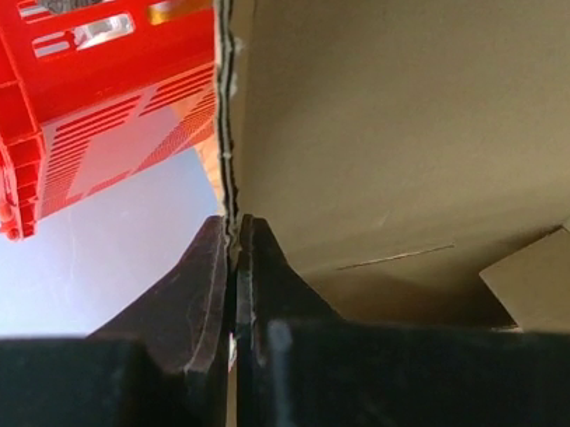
1. Estimate the camera's range to the point at x=56, y=395. (in centimeters)
3.2
2. From the camera's point of view, which is nearer: the point at x=226, y=291 or the point at x=345, y=381?
point at x=345, y=381
3. Find the distance between the point at x=223, y=357 and the camera. (in centimeters)
8.0
4. From where the camera stands, is the point at x=270, y=241 or the point at x=6, y=294 closer?
point at x=270, y=241
5. does the point at x=355, y=11 exceed 30 cm in distance from the camera
no
6. What's the spatial distance between the point at x=223, y=357 and the point at x=6, y=294 in centimeters?
70.3
